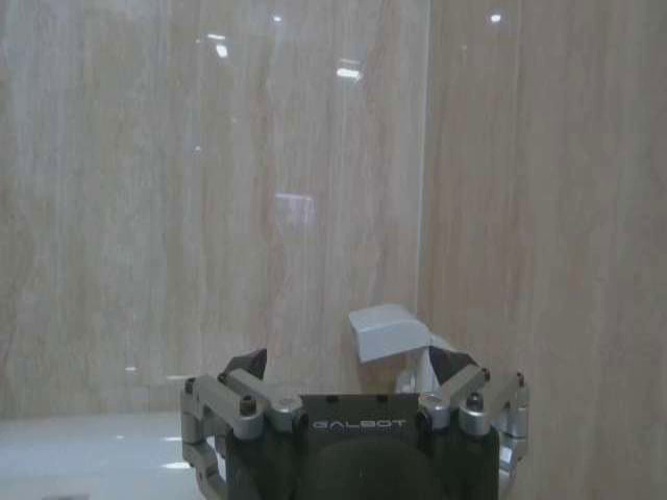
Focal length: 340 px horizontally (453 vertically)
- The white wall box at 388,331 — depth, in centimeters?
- Around 47.0 centimeters.
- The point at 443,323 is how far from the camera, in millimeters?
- Around 516 millimeters.
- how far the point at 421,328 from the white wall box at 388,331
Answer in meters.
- Around 0.048 meters.
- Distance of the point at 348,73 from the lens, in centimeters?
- Around 58.5 centimeters.
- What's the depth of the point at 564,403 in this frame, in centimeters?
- Around 29.8 centimeters.
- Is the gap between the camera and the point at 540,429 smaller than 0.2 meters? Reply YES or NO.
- NO.
